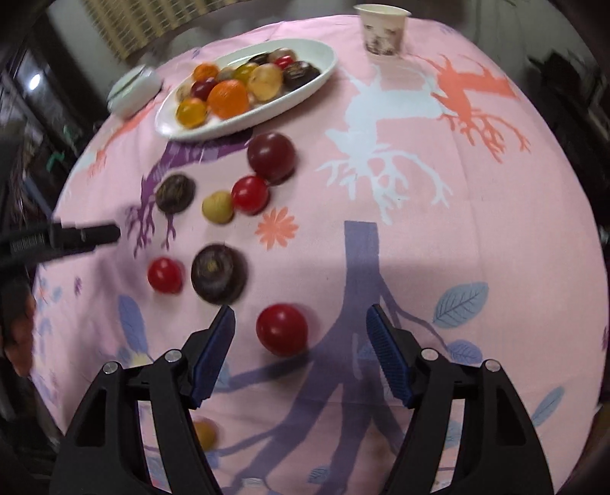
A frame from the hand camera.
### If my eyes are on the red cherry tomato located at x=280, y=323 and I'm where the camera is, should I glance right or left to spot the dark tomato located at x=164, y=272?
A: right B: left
B: left

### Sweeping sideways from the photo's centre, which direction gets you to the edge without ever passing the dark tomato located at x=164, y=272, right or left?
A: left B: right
B: right

